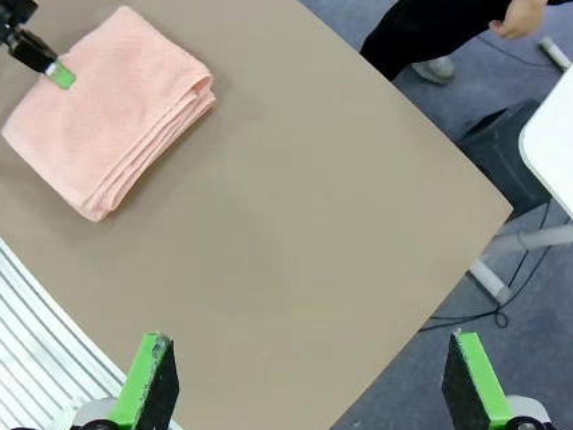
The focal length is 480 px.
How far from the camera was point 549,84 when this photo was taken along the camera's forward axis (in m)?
1.837

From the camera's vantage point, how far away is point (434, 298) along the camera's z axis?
0.701m

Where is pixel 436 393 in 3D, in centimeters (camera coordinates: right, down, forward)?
(53.8, 64.2, 160.5)

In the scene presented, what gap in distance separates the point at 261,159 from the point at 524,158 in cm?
45.5

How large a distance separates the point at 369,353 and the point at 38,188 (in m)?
0.554

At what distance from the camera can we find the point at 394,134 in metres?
0.732

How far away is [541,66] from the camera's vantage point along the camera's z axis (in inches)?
72.64

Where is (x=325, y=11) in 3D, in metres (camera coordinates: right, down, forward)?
(0.144, -0.765, 1.703)

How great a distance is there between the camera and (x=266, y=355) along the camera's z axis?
2.192 feet

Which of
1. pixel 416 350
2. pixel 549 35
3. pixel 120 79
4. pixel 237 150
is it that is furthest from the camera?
pixel 549 35

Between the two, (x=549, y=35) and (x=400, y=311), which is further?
(x=549, y=35)

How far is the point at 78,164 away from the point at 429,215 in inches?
20.50

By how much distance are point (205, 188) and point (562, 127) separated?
639 mm

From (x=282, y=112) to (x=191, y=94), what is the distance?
0.142 metres

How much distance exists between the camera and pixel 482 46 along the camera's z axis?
182.0cm

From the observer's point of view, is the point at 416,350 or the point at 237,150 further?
the point at 416,350

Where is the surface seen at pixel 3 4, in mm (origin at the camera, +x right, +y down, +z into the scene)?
(-379, -282, 525)

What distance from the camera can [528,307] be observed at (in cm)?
168.2

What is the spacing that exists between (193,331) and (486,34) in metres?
1.792

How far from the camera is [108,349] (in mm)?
647

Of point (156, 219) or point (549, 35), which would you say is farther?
point (549, 35)

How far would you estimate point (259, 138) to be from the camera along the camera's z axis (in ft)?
2.325

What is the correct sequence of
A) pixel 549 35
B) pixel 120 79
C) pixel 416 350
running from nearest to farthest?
pixel 120 79
pixel 416 350
pixel 549 35
